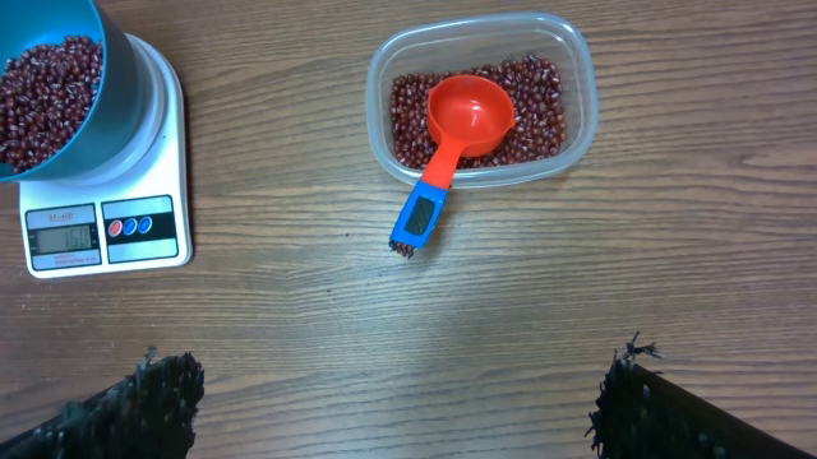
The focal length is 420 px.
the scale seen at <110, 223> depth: 367 mm.
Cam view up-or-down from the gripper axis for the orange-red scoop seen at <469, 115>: Up.
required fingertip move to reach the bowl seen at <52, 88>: Left by 300 mm, up by 34 mm, forward by 290 mm.
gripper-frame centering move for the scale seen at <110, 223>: Left by 265 mm, down by 78 mm.
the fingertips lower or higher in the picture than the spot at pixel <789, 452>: Higher.
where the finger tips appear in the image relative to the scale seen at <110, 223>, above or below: Below.
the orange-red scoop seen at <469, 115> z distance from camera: 333 mm.
